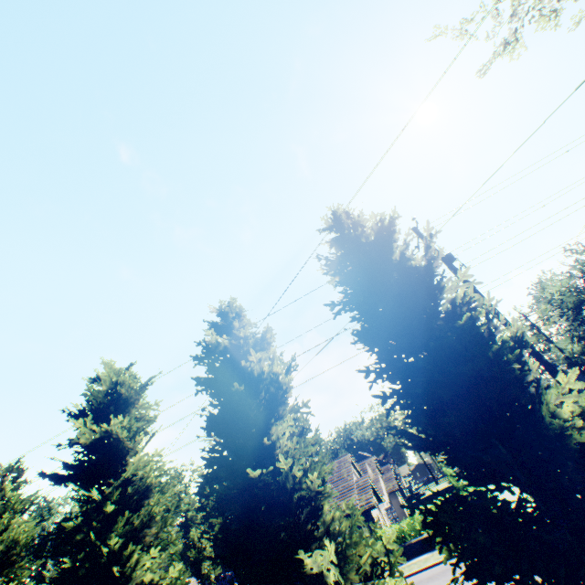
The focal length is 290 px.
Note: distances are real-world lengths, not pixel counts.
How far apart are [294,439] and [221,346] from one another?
3625mm

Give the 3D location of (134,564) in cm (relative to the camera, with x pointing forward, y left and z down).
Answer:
(825, 445, 767)

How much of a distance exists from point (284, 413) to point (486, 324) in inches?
236

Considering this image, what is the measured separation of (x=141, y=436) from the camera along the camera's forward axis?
34.2ft

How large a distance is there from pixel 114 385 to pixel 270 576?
7.94 m

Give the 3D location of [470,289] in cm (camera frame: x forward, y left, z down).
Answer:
(781, -475, -9)

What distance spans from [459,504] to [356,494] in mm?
23226

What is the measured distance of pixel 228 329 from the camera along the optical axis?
34.9ft

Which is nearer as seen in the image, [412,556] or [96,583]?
[96,583]

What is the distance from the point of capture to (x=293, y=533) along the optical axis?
7102 mm

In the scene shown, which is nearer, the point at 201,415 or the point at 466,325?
the point at 466,325

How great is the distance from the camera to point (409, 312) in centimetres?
852

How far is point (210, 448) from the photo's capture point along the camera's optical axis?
855 centimetres

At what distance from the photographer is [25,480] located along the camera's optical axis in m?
12.0

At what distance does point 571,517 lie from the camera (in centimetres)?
475

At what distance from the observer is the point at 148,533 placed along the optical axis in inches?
362

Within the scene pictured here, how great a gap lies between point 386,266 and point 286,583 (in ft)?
25.8

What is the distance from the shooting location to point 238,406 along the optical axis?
27.7 ft

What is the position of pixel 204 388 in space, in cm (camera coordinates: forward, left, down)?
(867, 262, 286)

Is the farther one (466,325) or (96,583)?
(96,583)

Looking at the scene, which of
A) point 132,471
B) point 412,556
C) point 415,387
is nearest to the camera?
point 415,387

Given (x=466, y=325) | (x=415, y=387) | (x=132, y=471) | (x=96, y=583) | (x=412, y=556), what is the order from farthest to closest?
1. (x=412, y=556)
2. (x=132, y=471)
3. (x=96, y=583)
4. (x=415, y=387)
5. (x=466, y=325)

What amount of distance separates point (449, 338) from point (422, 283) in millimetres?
1831
